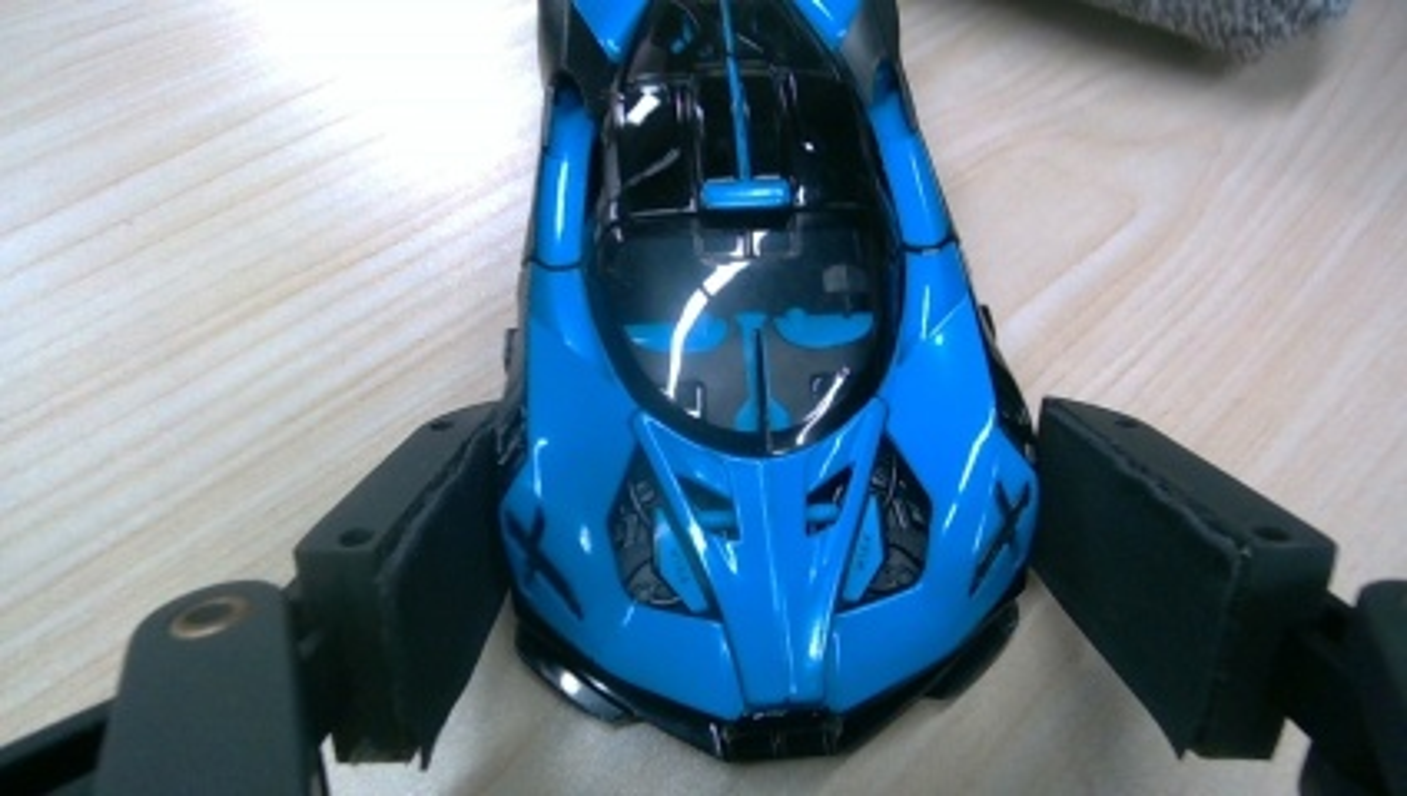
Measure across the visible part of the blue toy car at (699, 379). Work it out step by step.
True span: about 5.8 cm
Edges: (509, 379), (1010, 379)
Apparent span = 1010 - 509 = 501 px
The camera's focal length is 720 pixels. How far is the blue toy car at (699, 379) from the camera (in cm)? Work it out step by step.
Depth = focal length * true span / apparent span = 720 * 5.8 / 501 = 8.3 cm
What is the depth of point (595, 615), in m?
0.075
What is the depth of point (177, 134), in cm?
15.3
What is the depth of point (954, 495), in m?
0.078
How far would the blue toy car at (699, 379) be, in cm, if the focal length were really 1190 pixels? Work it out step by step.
Depth = focal length * true span / apparent span = 1190 * 5.8 / 501 = 13.8 cm
